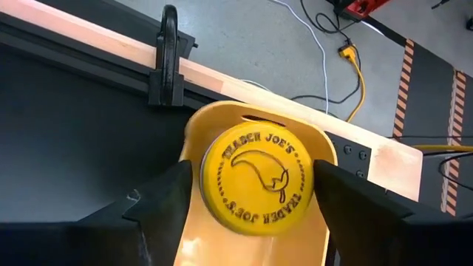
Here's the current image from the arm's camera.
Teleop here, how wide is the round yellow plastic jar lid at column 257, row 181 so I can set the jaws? 4.8 cm
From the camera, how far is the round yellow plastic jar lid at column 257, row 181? 10.1 cm
